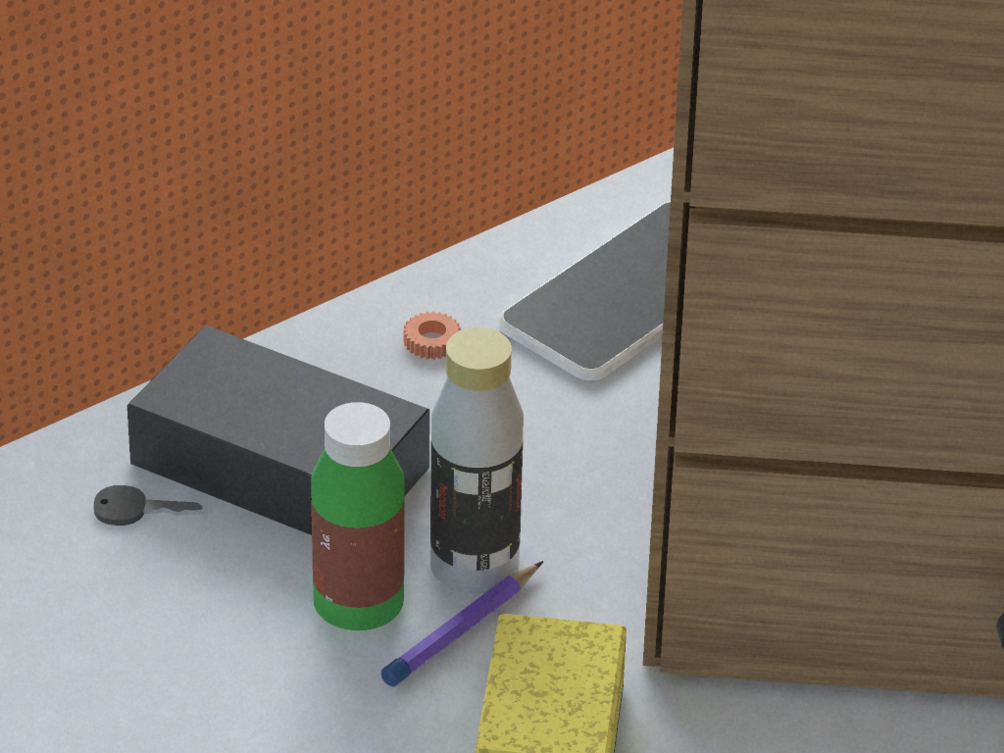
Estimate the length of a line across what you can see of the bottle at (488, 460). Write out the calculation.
Real size ≈ 4.2 cm
Edges: (432, 459), (522, 461)
Size in pixels = √((522 − 432)² + (461 − 459)²) = 90 px
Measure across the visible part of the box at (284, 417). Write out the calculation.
Real size ≈ 8.0 cm
Edges: (250, 510), (305, 363)
Size in pixels = √((305 − 250)² + (510 − 363)²) = 157 px
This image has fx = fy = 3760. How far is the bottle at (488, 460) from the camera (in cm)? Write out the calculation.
Depth = focal length × real size / size in pixels = 3760 × 4.2 / 90 = 175.5 cm
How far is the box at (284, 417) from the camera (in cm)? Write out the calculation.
Depth = focal length × real size / size in pixels = 3760 × 8.0 / 157 = 191.6 cm
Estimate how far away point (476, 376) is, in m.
1.709
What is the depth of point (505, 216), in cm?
258.0
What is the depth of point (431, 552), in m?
1.792
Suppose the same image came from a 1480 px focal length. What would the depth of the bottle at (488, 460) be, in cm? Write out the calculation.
Depth = focal length × real size / size in pixels = 1480 × 4.2 / 90 = 69.1 cm
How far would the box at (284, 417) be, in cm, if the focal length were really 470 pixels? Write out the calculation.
Depth = focal length × real size / size in pixels = 470 × 8.0 / 157 = 23.9 cm
